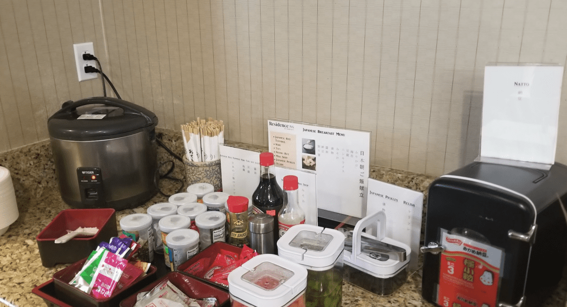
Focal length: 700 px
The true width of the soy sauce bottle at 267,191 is 0.06 meters.
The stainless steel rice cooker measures 0.29 meters across.
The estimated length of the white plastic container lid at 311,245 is 0.13 meters.
